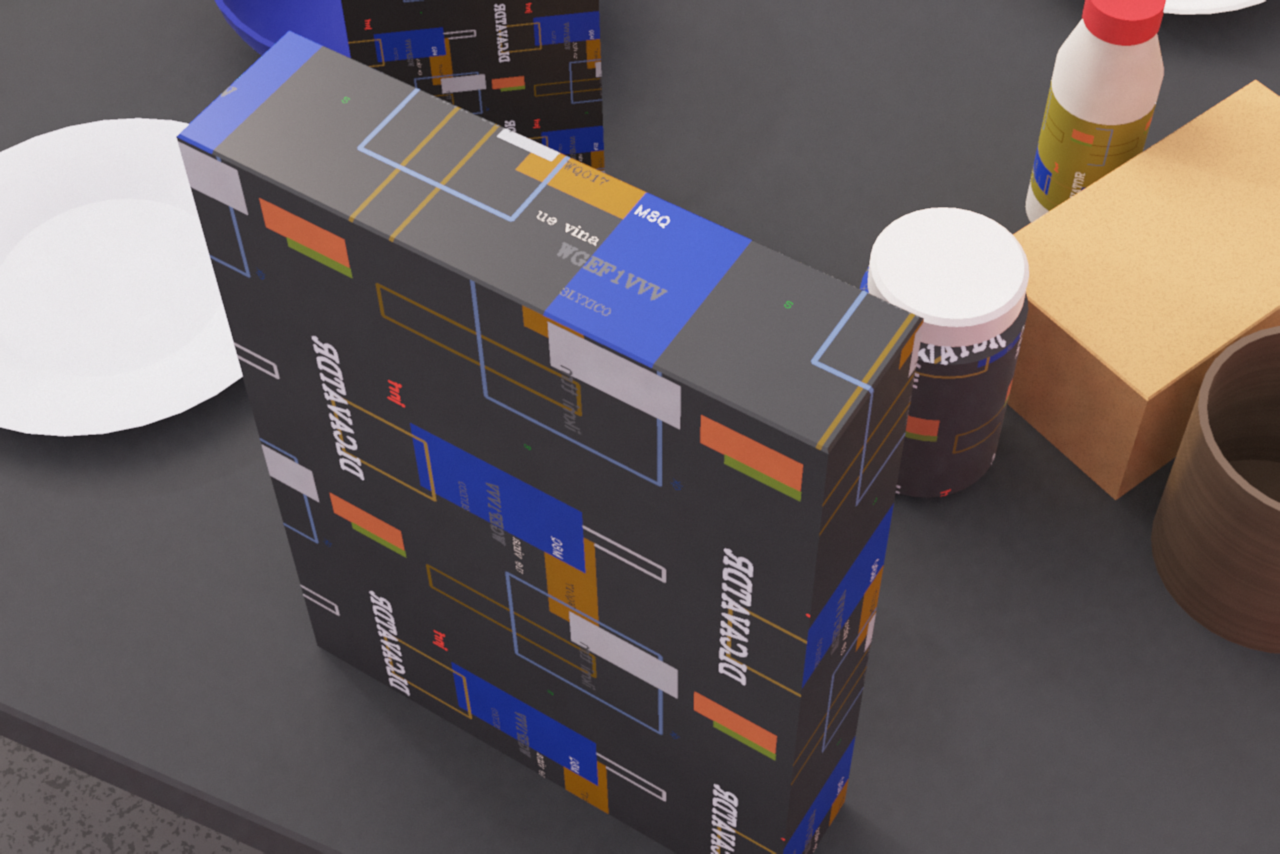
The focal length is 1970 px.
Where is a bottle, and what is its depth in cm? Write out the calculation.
Pixel: (1097, 100)
Endpoints: (1047, 100), (1150, 123)
Apparent span = √((1150 − 1047)² + (123 − 100)²) = 106 px
Actual span ≈ 4.2 cm
Depth = focal length × actual span ÷ apparent span = 1970 × 4.2 ÷ 106 = 78.1 cm
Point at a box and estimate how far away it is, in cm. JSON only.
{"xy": [1150, 289], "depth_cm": 74.7}
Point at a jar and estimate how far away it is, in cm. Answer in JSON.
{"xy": [958, 338], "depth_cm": 68.9}
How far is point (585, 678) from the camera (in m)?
0.620
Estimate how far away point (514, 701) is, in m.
0.665
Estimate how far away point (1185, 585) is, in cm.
72.9
